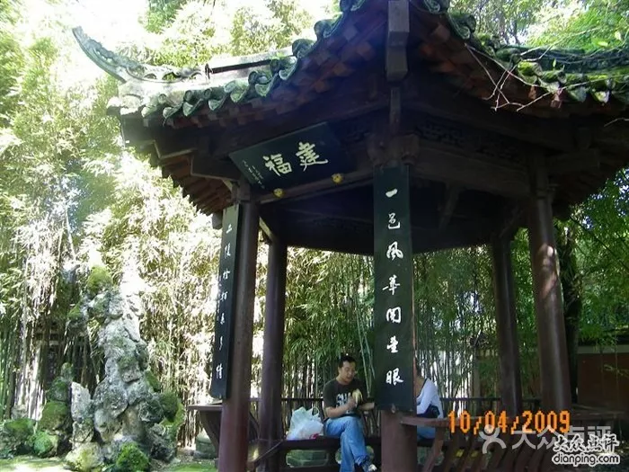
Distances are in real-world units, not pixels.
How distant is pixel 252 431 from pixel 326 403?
0.90 m

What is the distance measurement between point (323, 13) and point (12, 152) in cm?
641

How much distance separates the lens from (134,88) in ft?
11.5

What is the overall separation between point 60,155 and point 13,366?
4953 mm

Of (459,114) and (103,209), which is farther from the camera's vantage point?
(103,209)

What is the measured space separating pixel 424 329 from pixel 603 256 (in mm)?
2424

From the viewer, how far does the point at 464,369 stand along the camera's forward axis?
7.09 metres

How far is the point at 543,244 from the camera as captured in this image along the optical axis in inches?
140

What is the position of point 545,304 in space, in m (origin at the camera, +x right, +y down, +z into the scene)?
(1.58, 0.46, 3.47)

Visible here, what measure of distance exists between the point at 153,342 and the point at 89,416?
5.50 ft

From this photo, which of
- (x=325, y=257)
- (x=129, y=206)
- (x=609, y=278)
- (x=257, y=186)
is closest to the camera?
(x=257, y=186)

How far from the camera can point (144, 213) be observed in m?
9.29

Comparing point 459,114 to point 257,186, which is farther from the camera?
point 257,186

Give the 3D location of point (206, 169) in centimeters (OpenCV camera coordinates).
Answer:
(-81, -50, 382)

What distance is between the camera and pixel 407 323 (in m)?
2.91

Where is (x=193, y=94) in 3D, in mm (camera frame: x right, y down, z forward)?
(-749, -874, 3156)

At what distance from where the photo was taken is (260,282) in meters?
8.86

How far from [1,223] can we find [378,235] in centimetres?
911

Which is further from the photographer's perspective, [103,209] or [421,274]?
[103,209]

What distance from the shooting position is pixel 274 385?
488cm

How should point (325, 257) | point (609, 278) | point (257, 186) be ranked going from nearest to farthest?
1. point (257, 186)
2. point (609, 278)
3. point (325, 257)

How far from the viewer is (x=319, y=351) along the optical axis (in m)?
7.52

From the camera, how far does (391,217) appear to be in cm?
311
